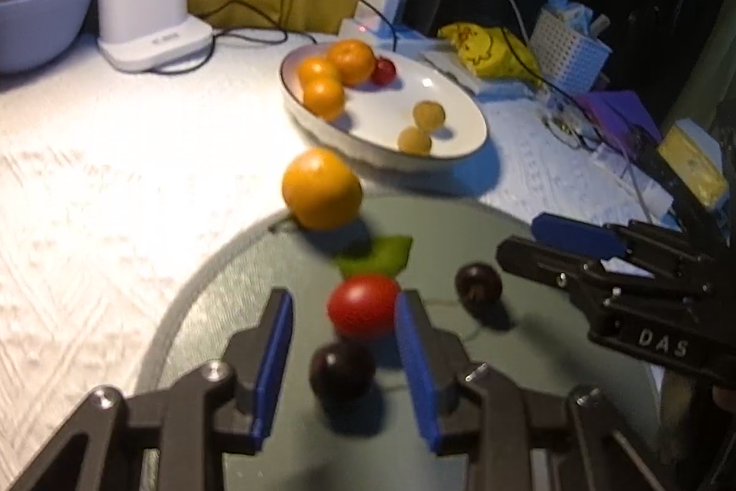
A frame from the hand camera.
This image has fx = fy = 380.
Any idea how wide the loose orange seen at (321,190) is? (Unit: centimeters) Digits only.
3.7

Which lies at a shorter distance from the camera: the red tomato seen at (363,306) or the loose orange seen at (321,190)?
red tomato

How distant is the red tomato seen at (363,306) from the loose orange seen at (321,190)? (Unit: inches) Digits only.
2.3

